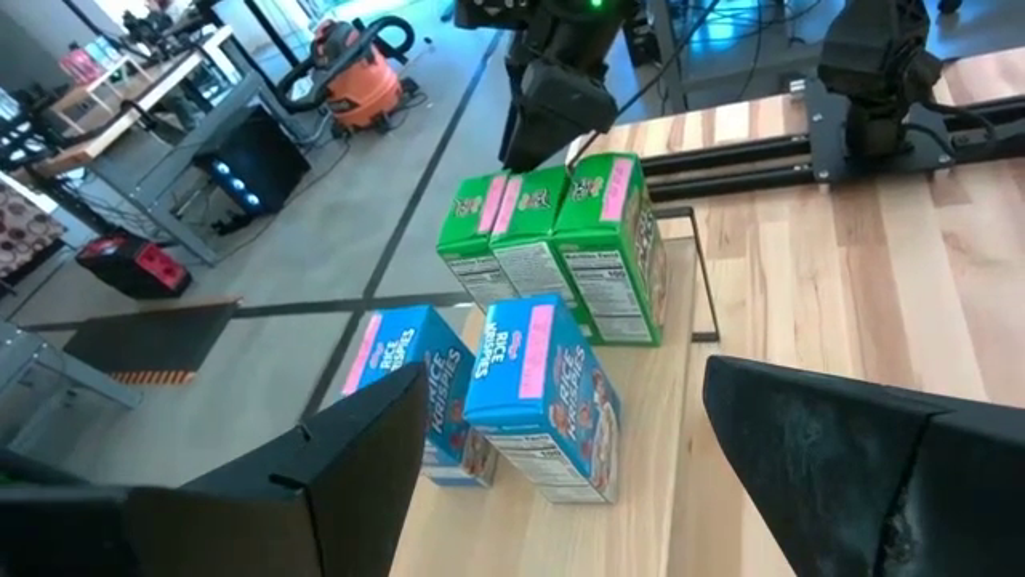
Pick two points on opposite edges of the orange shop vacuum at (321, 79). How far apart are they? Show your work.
Actual size: about 74.7 cm
Edges: (280, 83), (396, 73)
Size in the image = sqrt((396 - 280)^2 + (83 - 73)^2) = 116 px
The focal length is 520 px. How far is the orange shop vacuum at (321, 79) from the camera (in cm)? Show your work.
Distance = focal length * actual size / size in the image = 520 * 74.7 / 116 = 334.9 cm
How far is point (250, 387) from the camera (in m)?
2.189
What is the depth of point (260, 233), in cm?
308.7
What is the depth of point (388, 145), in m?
3.124
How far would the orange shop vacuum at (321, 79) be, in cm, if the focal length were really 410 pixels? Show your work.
Distance = focal length * actual size / size in the image = 410 * 74.7 / 116 = 264.0 cm
